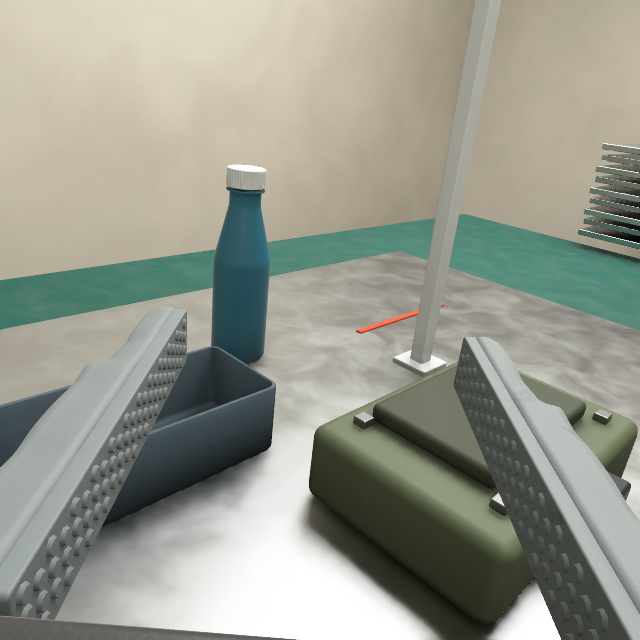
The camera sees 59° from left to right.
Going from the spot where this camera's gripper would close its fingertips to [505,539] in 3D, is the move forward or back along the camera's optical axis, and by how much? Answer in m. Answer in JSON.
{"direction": "forward", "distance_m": 0.111}

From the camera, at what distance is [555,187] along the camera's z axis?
7.437 feet

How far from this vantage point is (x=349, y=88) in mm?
2003

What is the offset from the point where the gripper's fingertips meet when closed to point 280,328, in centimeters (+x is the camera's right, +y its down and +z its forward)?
(-4.5, 0.1, 45.7)

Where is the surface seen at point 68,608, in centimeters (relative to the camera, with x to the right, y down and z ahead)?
(-12.5, 14.4, 28.1)

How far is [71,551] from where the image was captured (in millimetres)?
90

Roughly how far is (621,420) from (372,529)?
202 mm

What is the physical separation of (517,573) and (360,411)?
134 mm

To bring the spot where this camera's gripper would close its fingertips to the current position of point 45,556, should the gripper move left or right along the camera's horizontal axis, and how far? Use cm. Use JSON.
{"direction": "left", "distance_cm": 4.1}

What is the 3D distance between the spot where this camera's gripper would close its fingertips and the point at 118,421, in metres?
0.072

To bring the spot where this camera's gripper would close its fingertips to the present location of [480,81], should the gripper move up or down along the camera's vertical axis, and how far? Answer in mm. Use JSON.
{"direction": "up", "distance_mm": 206}

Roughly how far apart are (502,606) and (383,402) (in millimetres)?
131

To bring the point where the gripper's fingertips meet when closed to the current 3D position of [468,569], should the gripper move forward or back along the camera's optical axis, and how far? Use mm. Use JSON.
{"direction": "forward", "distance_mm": 120}

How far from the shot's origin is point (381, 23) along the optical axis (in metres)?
2.005

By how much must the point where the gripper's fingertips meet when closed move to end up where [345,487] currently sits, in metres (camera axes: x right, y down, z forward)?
(0.014, 0.094, 0.175)

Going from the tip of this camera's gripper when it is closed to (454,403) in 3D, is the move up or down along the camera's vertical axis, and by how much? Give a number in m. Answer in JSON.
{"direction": "down", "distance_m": 0.047}

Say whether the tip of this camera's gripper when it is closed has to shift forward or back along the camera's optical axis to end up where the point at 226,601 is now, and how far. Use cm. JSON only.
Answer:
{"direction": "forward", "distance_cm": 12.6}

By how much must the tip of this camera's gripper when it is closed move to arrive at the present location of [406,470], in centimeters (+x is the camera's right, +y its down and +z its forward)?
(4.8, 7.8, 15.4)

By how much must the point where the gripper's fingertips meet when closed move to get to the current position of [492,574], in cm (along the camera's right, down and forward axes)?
(8.4, 11.7, 11.1)

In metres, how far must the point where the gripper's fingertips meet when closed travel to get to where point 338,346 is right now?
0.430
